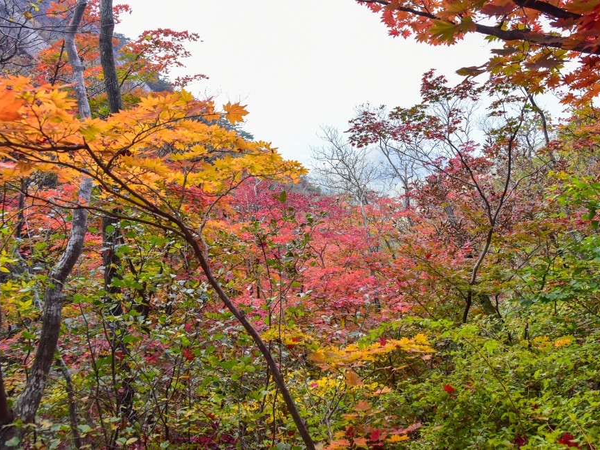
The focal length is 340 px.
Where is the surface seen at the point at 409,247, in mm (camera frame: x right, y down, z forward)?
(1589, 323, 4857)

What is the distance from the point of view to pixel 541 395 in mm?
2238

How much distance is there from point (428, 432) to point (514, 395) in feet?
1.82

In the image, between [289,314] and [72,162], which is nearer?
[72,162]

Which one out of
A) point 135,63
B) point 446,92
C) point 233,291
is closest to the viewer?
point 233,291

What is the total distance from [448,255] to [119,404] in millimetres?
4906

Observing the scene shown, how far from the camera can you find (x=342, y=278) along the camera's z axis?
675cm

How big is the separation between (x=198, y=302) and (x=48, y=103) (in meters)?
1.98

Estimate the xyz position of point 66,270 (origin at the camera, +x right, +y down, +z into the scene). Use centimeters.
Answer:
(-182, 36, 274)

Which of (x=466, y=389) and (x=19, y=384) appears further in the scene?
(x=19, y=384)

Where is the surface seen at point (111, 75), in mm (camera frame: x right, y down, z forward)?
(-2505, -1989, 4629)

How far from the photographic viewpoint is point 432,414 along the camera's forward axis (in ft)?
8.54

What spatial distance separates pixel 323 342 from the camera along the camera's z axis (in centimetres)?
357

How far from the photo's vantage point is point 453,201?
287 inches

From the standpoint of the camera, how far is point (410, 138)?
6793 mm

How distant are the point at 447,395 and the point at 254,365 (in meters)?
1.37

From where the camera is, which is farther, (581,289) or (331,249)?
(331,249)

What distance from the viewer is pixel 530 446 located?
5.00ft

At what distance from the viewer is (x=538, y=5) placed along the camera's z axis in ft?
4.40

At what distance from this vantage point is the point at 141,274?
9.21 feet

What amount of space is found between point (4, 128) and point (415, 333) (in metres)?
3.83

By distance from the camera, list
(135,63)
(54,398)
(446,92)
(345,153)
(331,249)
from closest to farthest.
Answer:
(54,398), (446,92), (135,63), (331,249), (345,153)

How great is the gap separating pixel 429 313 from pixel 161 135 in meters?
3.65
